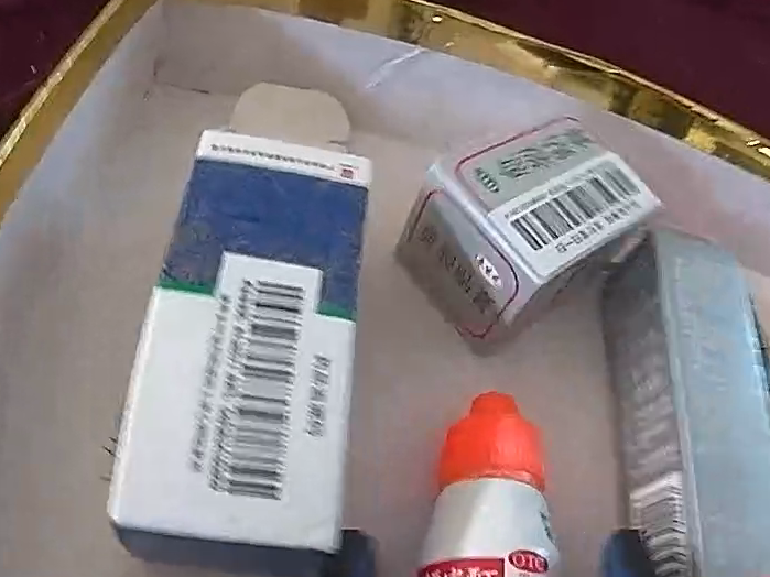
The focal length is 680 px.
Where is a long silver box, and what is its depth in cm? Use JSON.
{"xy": [701, 407], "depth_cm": 13.4}
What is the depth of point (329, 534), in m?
0.092
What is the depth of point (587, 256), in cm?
13.0
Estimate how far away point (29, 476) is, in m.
0.104
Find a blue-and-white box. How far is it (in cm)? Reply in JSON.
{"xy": [249, 341], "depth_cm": 10.0}
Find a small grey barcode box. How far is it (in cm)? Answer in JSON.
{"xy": [535, 231], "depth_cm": 12.7}
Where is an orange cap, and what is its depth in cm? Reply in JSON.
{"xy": [492, 444], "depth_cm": 12.1}
